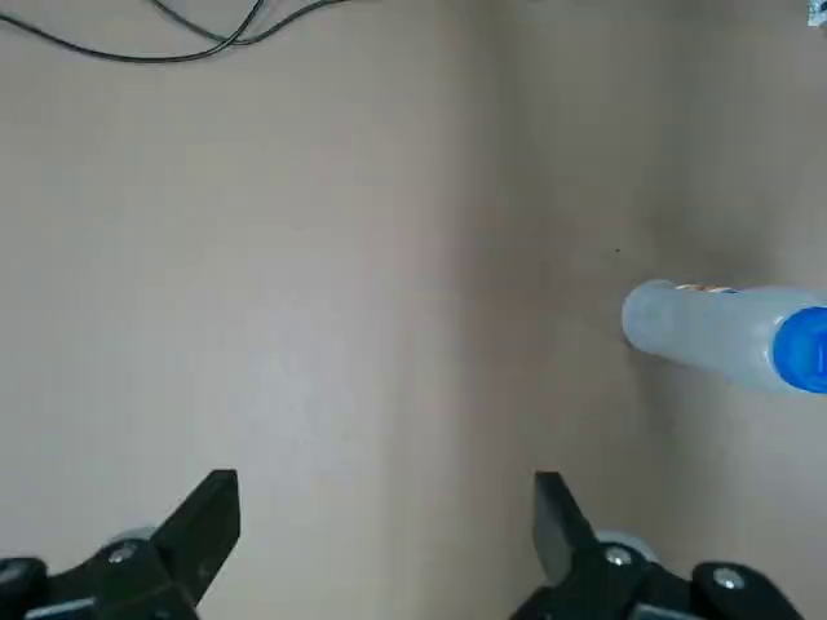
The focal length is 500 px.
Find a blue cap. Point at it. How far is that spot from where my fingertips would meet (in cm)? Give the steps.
Where the fingertips would meet: at (389, 479), depth ≈ 15.6 cm
Blue cap: at (799, 348), depth ≈ 35.0 cm
Forward = object depth - fingertip depth = 35.0 - 15.6 = 19.4 cm
Right of the fingertips ≈ 27.9 cm
Down from the fingertips ≈ -2.9 cm
Total distance = √(forward² + right² + down²) = √(19.4² + 27.9² + (-2.9)²) = 34.1 cm
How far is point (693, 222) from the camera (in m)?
0.590
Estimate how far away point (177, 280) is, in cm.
57.2
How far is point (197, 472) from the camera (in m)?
0.592
